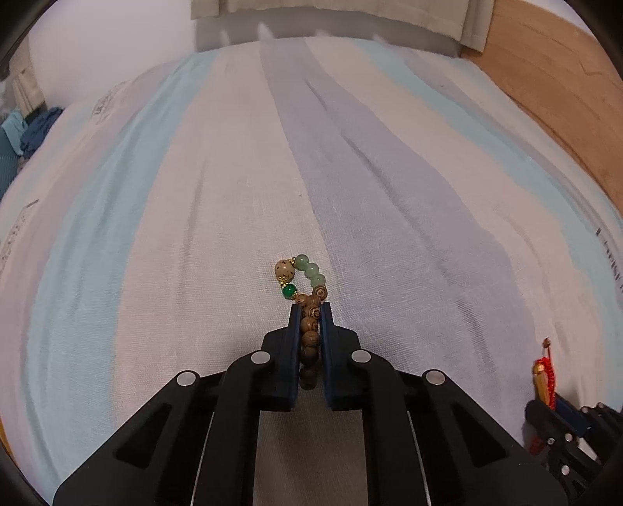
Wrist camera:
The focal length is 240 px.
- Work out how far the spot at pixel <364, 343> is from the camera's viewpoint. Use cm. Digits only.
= 11.6
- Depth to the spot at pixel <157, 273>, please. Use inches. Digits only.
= 5.4
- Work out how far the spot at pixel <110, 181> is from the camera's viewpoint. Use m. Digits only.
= 0.202
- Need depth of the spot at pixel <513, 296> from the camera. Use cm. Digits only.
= 13.1
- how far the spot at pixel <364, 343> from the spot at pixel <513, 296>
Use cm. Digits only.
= 12.8
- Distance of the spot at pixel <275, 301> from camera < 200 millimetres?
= Yes.
